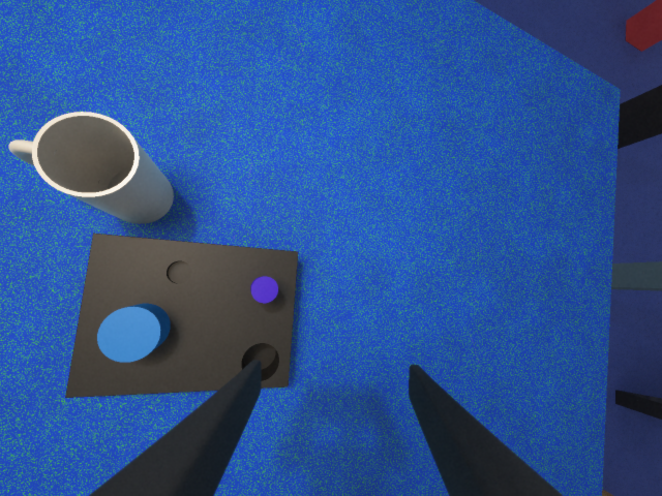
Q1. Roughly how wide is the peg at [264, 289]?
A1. ~0.025 metres

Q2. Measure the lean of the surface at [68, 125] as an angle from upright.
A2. ~0 degrees

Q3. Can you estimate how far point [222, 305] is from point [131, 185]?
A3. ~0.135 metres

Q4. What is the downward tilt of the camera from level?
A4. ~72 degrees

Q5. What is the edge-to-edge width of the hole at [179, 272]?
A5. ~0.023 metres

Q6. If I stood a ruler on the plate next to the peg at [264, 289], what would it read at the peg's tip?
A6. ~0.039 metres

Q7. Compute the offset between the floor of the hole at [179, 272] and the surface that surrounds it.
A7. ~0.006 metres

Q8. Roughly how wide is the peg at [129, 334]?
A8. ~0.045 metres

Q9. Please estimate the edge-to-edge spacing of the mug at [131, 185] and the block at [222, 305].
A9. ~0.019 metres

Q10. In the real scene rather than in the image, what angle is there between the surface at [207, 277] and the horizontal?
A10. ~0 degrees

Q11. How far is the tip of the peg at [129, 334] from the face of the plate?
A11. ~0.032 metres

